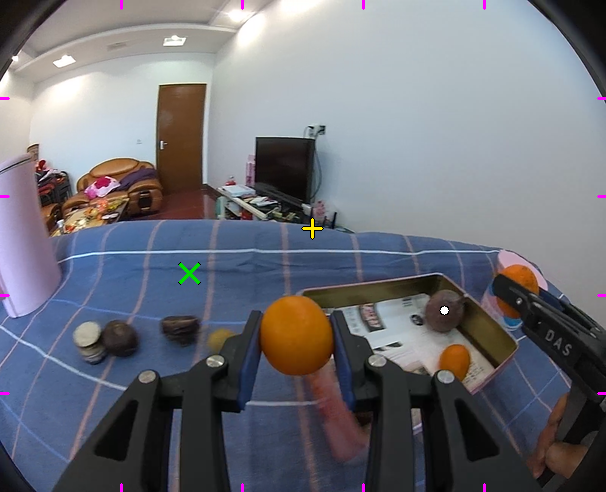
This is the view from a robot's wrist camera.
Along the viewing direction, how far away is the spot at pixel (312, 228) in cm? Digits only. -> 30.2
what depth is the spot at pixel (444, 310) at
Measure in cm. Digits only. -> 21.0
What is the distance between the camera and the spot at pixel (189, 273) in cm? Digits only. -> 25.5
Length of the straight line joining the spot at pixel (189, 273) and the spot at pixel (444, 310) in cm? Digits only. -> 29.3
